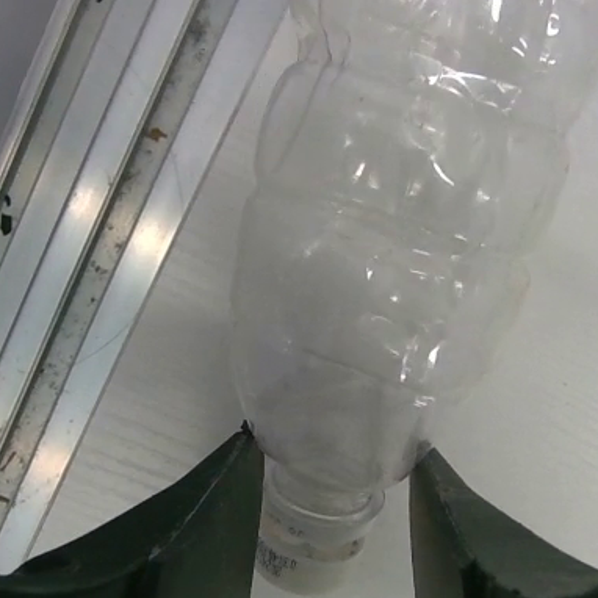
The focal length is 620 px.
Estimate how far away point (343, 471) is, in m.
0.139
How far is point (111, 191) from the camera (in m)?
0.154
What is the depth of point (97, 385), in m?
0.162
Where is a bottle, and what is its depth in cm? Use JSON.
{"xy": [412, 163], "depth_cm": 13.3}
